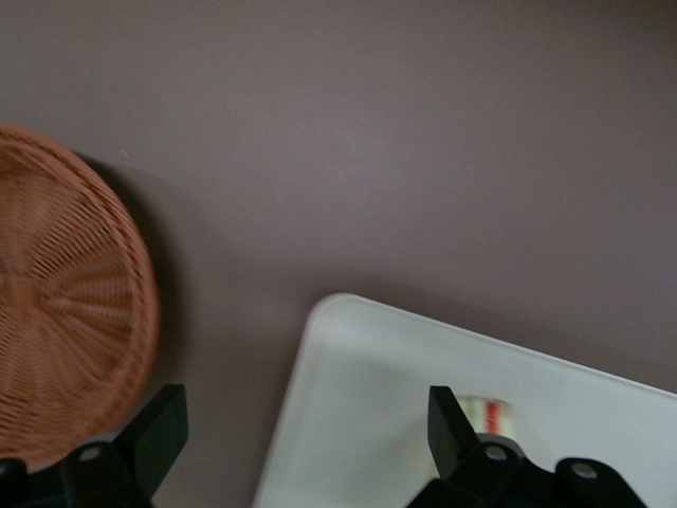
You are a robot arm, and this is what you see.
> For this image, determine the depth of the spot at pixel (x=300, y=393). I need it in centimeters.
approx. 38.3 centimeters
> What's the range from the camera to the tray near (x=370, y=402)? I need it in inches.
approx. 14.9 inches
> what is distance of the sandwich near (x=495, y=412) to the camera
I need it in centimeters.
approx. 36.3 centimeters
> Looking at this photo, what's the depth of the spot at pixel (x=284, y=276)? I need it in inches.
approx. 14.8 inches
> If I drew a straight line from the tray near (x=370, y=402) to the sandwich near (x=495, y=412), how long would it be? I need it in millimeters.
approx. 111 millimeters
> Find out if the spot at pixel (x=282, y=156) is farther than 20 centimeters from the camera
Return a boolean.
true
